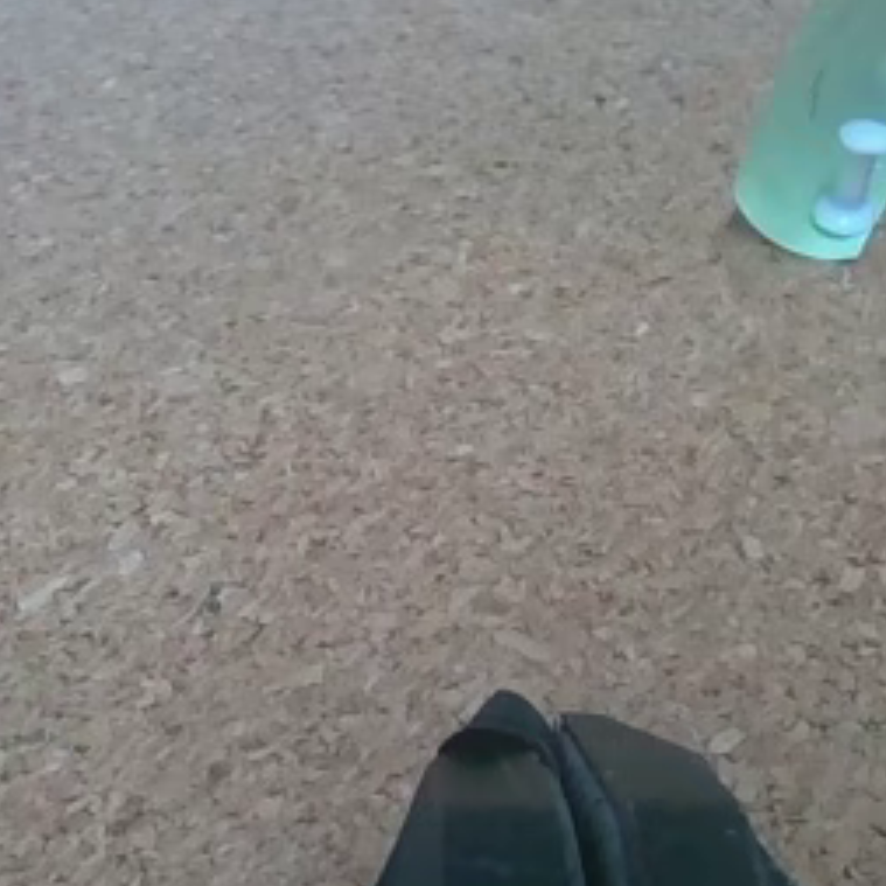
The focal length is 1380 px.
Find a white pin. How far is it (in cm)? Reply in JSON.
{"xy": [845, 208], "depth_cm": 17.0}
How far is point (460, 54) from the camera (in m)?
0.213
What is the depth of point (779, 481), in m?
0.138
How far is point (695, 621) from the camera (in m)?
0.124
